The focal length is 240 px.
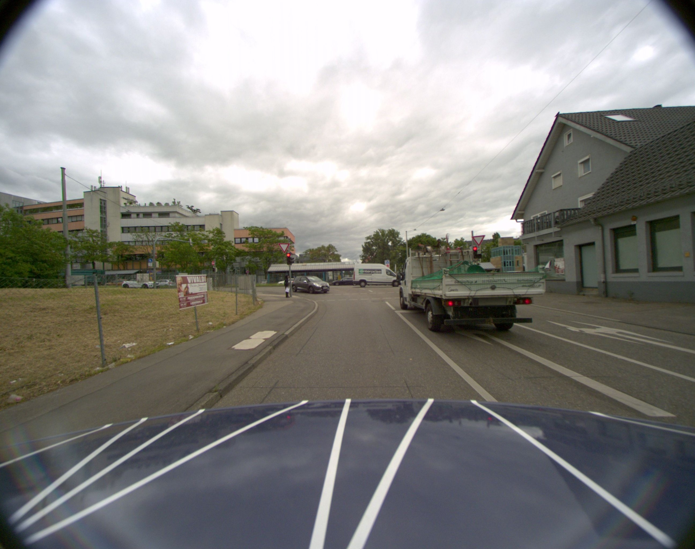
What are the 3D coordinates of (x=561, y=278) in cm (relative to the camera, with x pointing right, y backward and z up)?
(1166, -1336, -9)

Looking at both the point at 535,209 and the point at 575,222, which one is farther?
the point at 535,209

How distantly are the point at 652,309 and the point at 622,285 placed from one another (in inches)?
60.5

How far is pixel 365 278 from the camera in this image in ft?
91.1

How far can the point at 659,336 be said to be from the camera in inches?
232

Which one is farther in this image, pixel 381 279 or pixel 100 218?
pixel 100 218

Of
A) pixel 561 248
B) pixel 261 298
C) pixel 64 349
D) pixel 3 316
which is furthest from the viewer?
pixel 261 298

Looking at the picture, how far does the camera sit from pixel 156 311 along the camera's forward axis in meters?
8.74

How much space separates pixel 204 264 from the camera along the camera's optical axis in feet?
208

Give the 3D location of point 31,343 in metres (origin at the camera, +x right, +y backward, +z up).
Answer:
(-6.72, -5.16, -1.40)

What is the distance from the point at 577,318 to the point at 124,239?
87.6 metres

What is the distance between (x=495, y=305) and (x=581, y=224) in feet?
33.2

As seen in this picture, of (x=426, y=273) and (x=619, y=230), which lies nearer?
(x=426, y=273)

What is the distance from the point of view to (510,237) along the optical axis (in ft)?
208

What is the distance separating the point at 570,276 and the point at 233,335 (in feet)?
50.5

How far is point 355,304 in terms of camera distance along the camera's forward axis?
13368mm

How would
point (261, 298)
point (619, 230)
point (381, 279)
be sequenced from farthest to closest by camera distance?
point (381, 279) > point (261, 298) > point (619, 230)

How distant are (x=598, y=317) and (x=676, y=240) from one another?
3882 mm

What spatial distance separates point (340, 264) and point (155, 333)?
44088 millimetres

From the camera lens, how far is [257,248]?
55692 mm

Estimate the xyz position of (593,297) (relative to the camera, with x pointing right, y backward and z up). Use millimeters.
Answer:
(11344, -11324, -945)

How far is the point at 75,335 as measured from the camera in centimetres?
594

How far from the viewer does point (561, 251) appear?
1306 cm
